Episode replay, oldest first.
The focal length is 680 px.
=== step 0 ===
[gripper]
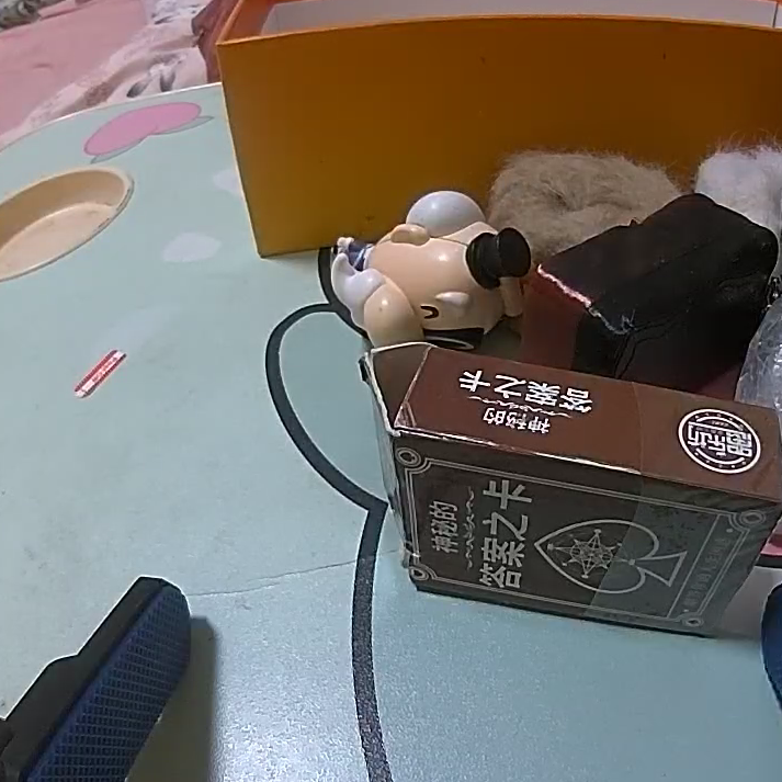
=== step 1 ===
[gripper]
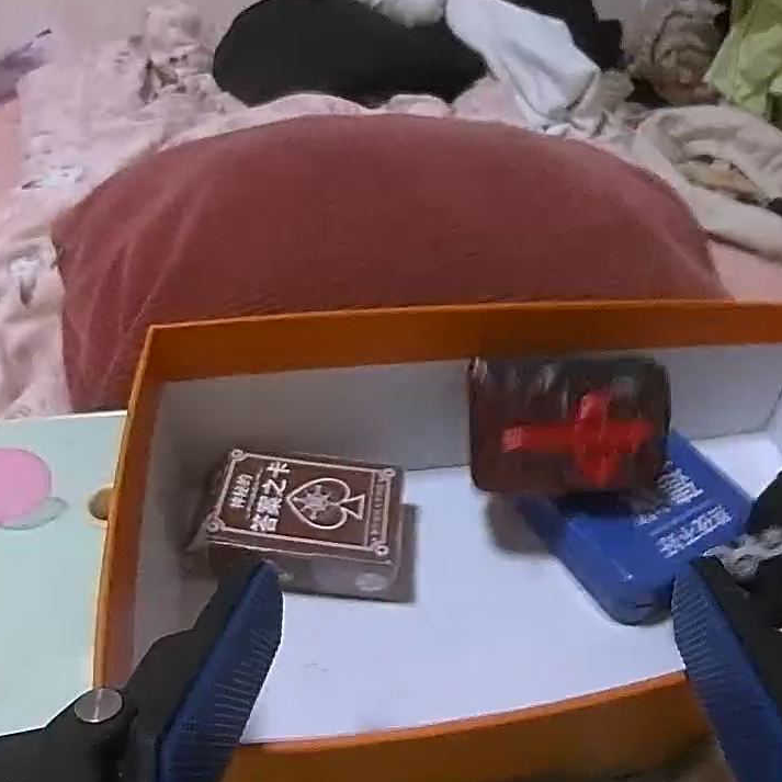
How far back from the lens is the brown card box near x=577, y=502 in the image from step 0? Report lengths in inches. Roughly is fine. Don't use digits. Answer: four inches
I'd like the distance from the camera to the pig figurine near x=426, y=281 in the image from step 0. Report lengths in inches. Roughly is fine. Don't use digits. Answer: six inches
